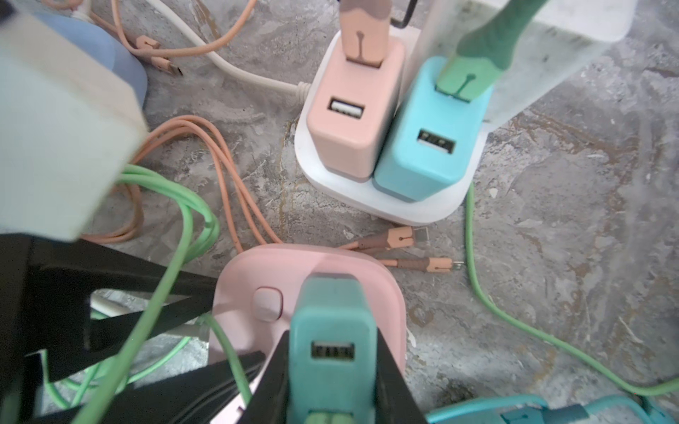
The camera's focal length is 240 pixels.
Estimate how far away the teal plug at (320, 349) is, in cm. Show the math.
Real span ≈ 2.5 cm
Opposite edges: (289, 348), (376, 351)
Span in the image = √((376 - 289)² + (351 - 348)²) = 87 px
Depth = focal length × real span / span in the image = 240 × 2.5 / 87 = 6.9 cm
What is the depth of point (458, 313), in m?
0.14
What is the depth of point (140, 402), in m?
0.07
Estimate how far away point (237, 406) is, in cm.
11.5
